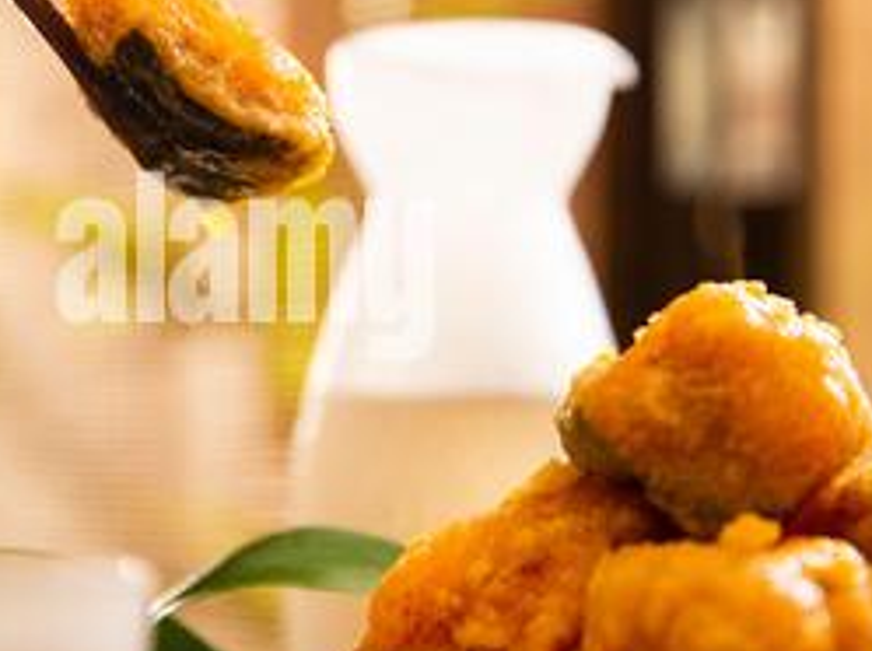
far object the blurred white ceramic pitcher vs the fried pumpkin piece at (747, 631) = blurred white ceramic pitcher
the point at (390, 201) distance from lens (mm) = 582
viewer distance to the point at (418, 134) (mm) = 578
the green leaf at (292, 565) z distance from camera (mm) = 509
